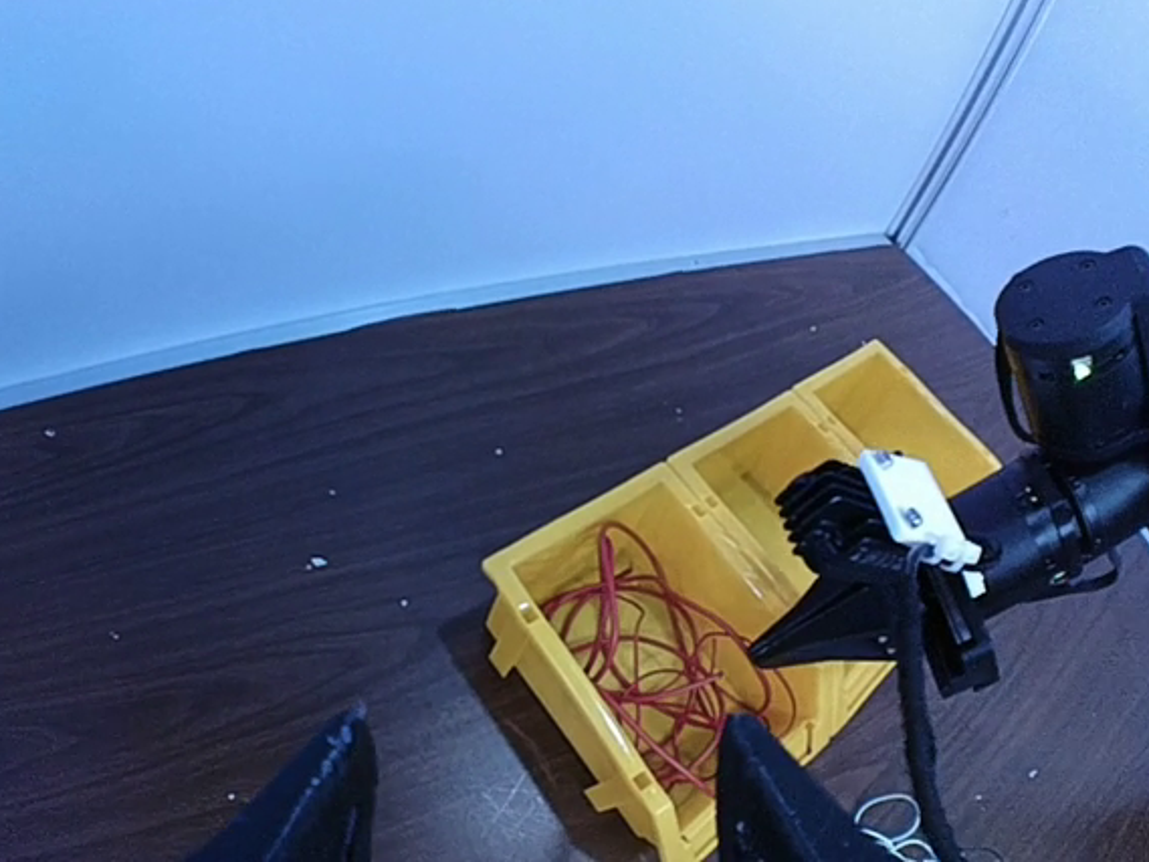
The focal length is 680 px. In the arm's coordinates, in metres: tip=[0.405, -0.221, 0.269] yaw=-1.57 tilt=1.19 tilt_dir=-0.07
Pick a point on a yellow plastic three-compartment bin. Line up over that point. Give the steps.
Yellow plastic three-compartment bin: at (703, 507)
Where the gripper would land: (446, 860)
Error right in the image ≈ 0.116 m
Error up in the image ≈ 0.173 m
Image right, in the arm's axes = (cos(yaw), sin(yaw)) = (cos(-1.57), sin(-1.57)) = (0.001, -1.000)
Image up, in the arm's axes = (-sin(yaw), cos(yaw)) = (1.000, 0.001)
Move = error right · image right + error up · image up = 0.116 · (0.001, -1.000) + 0.173 · (1.000, 0.001) = (0.173, -0.116) m
Target = tip + move = (0.405, -0.221) + (0.173, -0.116) = (0.578, -0.337) m
Length of the move = √(0.173² + (-0.116)²) = 0.208 m
Lined up before moving (within 0.02 m)? 0.208 ≥ 0.02, so no
